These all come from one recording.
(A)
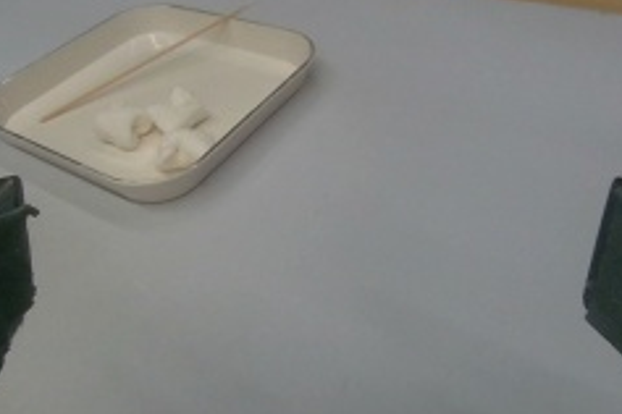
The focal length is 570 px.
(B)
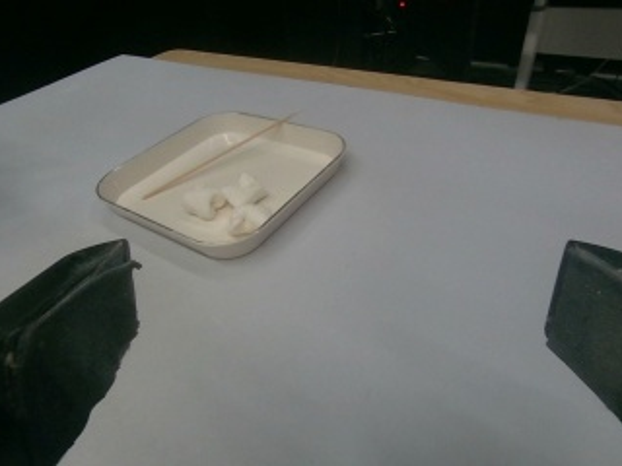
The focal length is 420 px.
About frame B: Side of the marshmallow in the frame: left.
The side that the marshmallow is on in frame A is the left.
